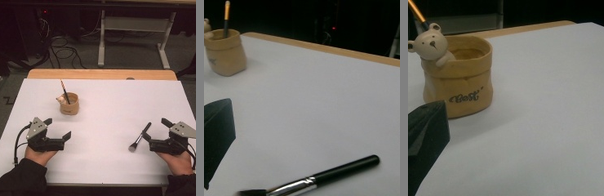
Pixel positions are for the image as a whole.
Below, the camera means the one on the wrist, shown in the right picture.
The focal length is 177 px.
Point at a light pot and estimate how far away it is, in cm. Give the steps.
Pixel: (458, 78)
Edges: (425, 78), (491, 54)
Span in pixels = sqrt((491 - 425)**2 + (78 - 54)**2) = 70 px
True span ~ 7.3 cm
Distance from the camera = focal length * true span / span in pixels = 177 * 7.3 / 70 = 18.5 cm
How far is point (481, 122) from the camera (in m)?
0.212
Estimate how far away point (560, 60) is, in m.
0.358
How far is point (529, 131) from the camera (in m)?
0.206
